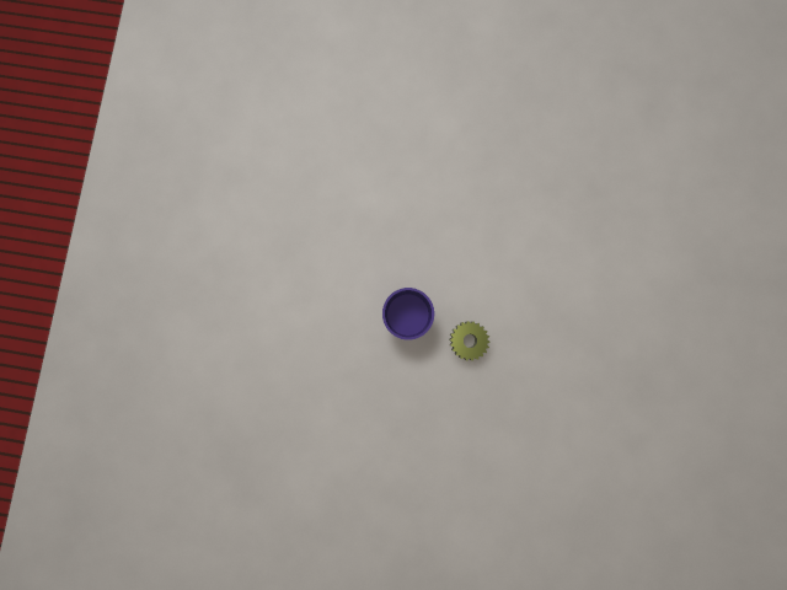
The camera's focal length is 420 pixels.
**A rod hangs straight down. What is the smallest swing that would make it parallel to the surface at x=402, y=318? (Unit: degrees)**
Around 90°.

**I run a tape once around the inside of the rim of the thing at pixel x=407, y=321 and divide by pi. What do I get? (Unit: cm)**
Around 2.9 centimeters.

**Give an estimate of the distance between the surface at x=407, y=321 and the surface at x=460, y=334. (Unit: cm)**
Around 3.5 centimeters.

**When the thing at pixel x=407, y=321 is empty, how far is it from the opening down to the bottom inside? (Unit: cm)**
Around 2.2 centimeters.

